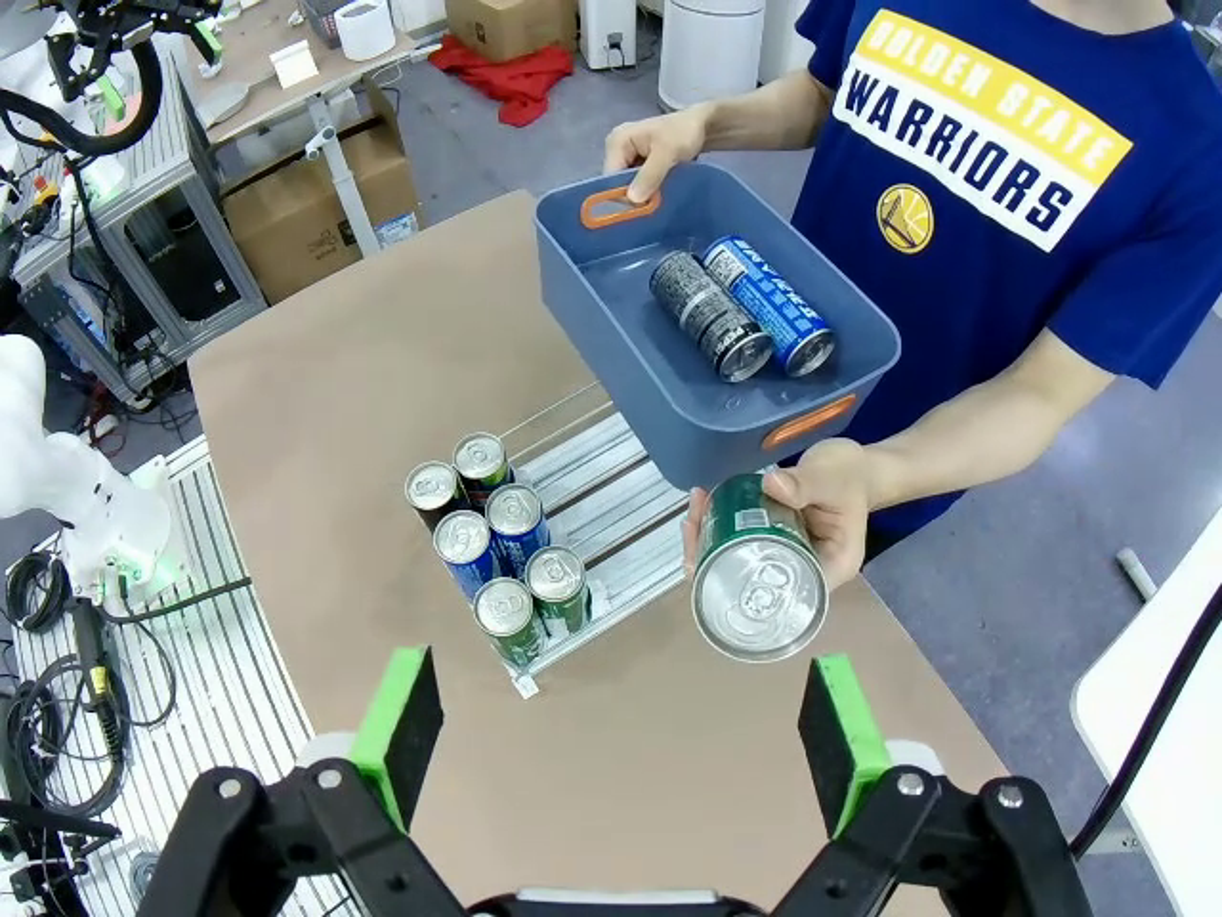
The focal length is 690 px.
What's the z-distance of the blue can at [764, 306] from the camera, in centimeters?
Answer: Looks like 53.1 cm.
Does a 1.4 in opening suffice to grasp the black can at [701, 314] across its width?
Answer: No.
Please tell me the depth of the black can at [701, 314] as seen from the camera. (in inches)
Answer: Estimated at 20.8 in.
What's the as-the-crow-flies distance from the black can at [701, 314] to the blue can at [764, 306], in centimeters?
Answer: Roughly 5.2 cm.
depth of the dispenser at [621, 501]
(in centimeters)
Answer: I'd estimate 76.7 cm.
